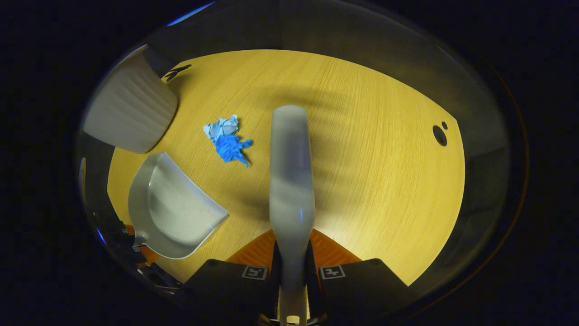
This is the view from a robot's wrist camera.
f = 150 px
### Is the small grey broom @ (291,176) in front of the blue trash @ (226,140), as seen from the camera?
Yes

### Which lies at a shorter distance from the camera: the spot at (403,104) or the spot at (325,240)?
The spot at (325,240)

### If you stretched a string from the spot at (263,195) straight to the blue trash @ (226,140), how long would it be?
~10.0 centimeters

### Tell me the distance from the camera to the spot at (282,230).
~9.0 centimeters

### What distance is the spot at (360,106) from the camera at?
~19.7 centimeters

